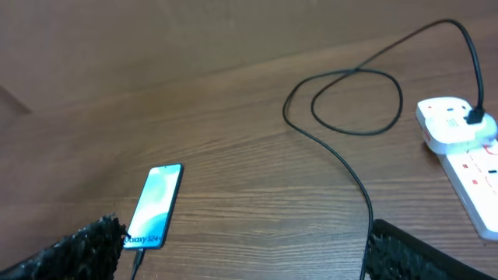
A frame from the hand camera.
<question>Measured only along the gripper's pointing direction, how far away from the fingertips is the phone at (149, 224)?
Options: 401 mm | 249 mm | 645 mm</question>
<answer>249 mm</answer>
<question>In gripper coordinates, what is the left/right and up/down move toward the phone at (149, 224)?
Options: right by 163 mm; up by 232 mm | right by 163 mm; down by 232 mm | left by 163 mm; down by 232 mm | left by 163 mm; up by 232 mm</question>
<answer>left by 163 mm; down by 232 mm</answer>
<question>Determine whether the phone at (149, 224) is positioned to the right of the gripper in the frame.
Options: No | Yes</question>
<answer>No</answer>
